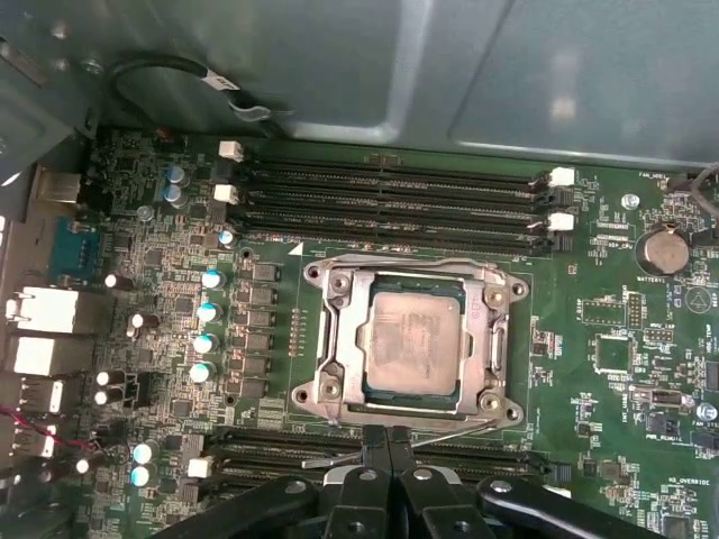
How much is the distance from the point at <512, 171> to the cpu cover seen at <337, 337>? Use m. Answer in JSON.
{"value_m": 0.113}
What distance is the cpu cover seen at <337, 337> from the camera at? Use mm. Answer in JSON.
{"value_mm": 196}
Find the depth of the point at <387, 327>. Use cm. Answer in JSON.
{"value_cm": 19.4}
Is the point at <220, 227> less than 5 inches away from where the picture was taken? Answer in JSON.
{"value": false}
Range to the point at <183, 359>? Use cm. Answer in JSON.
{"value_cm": 20.0}
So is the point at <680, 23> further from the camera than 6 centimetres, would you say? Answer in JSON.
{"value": true}
